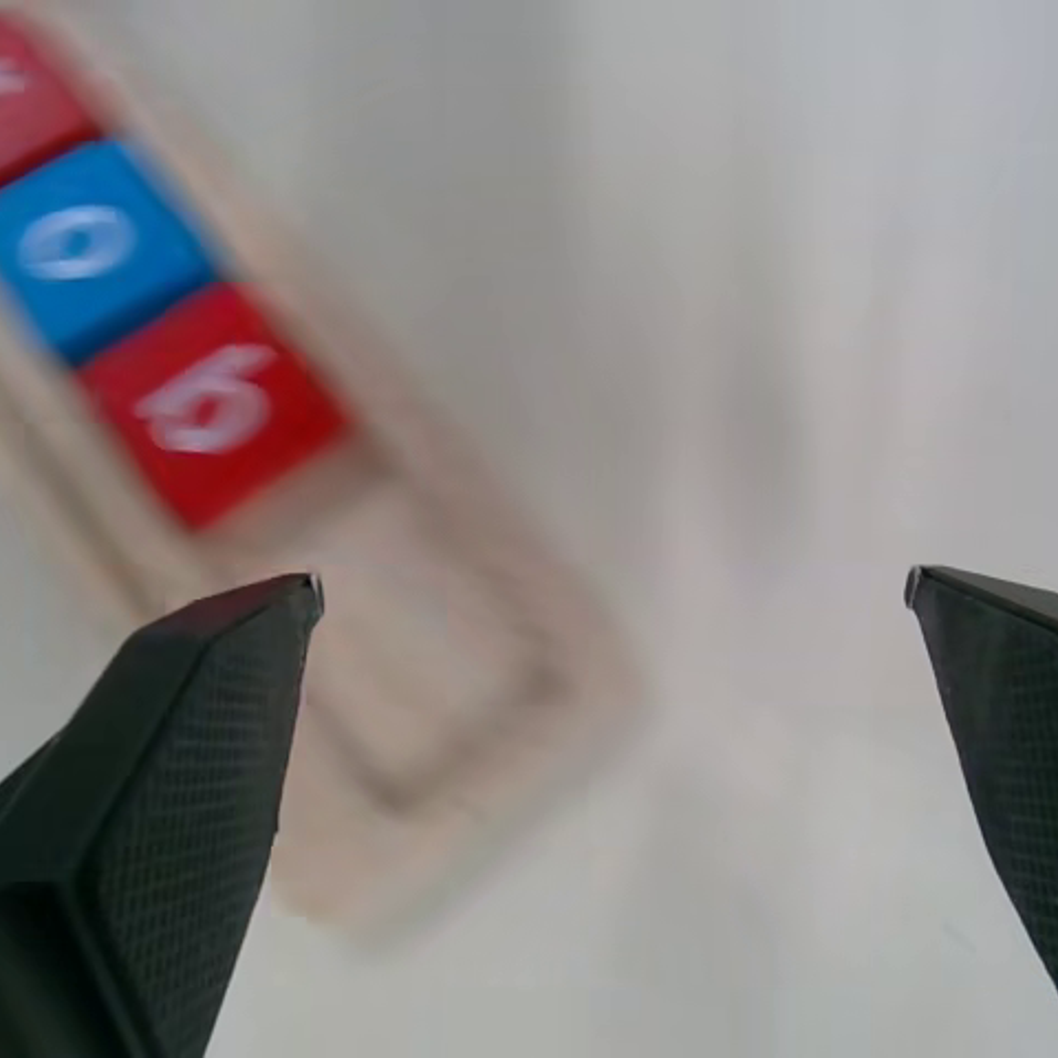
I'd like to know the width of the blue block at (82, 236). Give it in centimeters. around 3 centimeters
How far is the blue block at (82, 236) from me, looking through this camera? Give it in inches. around 6 inches
